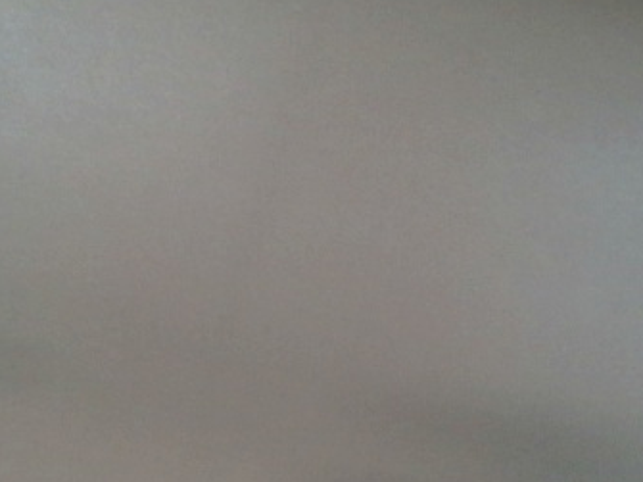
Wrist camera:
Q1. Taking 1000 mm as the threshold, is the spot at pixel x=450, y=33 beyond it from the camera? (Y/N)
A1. N

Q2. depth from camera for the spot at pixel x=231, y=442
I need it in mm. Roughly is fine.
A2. 531 mm

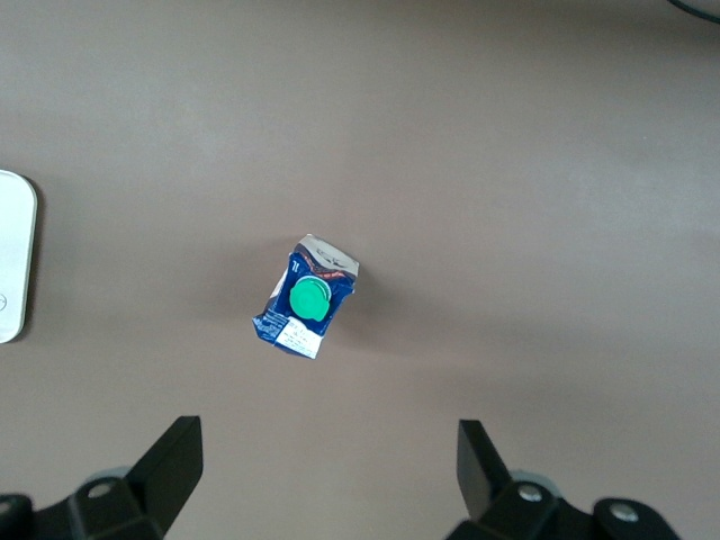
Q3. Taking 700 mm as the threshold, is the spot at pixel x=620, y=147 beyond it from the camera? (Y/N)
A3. N

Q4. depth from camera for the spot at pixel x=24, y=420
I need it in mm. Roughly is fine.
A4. 580 mm

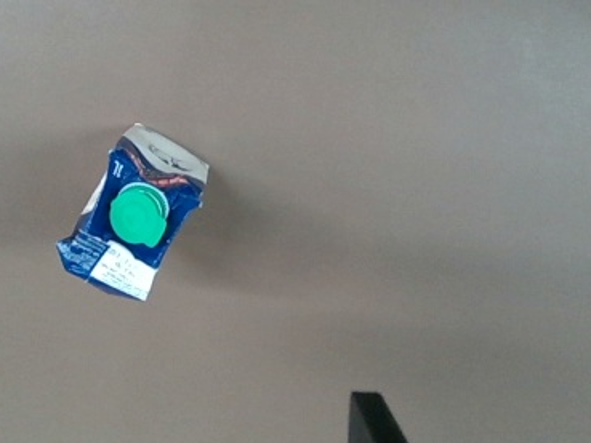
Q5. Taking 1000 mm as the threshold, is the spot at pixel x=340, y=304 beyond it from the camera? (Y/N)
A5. N

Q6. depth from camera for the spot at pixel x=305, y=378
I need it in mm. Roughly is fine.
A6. 590 mm

